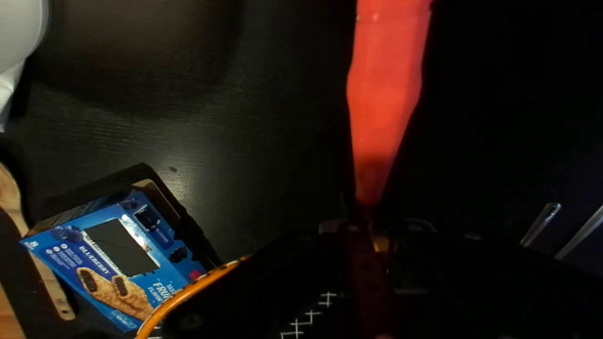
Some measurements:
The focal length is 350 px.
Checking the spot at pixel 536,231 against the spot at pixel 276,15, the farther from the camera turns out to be the spot at pixel 536,231.
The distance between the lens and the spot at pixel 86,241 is 41.3 cm.
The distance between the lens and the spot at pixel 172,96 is 36.6 cm.
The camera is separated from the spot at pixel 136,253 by 42.6 cm.
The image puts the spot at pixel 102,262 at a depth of 43.1 cm.
